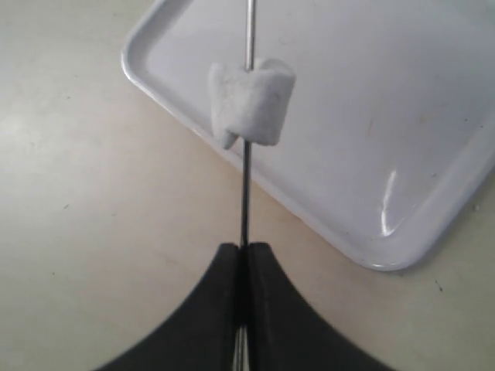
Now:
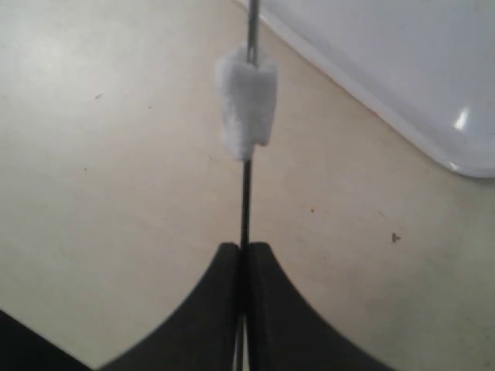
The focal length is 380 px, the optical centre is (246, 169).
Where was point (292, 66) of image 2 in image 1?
[233, 178]
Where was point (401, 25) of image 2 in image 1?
[315, 146]
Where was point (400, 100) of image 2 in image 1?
[319, 206]
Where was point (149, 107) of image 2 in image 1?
[112, 215]
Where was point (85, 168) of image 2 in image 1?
[52, 273]
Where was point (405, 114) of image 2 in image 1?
[324, 218]
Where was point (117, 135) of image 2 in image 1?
[83, 241]
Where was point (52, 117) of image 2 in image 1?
[22, 225]
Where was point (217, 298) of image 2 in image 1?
on the gripper
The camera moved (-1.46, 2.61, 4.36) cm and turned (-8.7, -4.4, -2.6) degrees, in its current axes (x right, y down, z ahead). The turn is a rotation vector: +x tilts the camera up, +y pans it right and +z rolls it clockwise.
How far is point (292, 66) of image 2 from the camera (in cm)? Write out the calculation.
In image 1: (233, 178)
Lens distortion: small
Without the rotation = (233, 178) rotated by (8.7, 4.4, 2.6) degrees = (263, 120)
Shift in y = 120 - 66 = 54 px
Pixels from centre = 120 - 169 = -49 px
Depth = (focal length * move down - pixels from centre * move ahead) / shift = (380 * 2.61 - (-49) * 4.36) / 54 = (991.8 - (-213.64)) / 54 = 1205.44 / 54 = 22.3 cm
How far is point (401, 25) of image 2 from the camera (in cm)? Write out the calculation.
In image 1: (315, 146)
Lens distortion: small
Without the rotation = (315, 146) rotated by (8.7, 4.4, 2.6) degrees = (350, 90)
Shift in y = 90 - 25 = 65 px
Pixels from centre = 90 - 169 = -79 px
Depth = (focal length * move down - pixels from centre * move ahead) / shift = (380 * 2.61 - (-79) * 4.36) / 65 = (991.8 - (-344.44)) / 65 = 1336.24 / 65 = 20.6 cm
